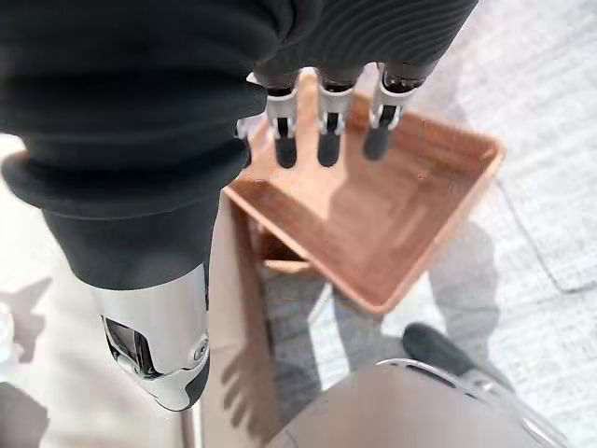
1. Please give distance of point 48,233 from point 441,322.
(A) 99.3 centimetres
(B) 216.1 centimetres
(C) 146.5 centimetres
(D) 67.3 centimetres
(D)
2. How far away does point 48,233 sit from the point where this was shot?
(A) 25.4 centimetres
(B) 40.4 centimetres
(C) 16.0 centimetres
(B)
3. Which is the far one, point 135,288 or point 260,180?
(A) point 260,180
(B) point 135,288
(A)
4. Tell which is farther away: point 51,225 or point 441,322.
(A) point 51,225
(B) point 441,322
(B)
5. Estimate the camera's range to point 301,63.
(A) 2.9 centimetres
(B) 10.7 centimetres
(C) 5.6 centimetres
(B)
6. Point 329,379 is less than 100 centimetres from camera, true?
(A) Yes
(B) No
(A)
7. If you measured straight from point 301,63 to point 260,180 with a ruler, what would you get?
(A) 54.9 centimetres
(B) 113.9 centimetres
(A)
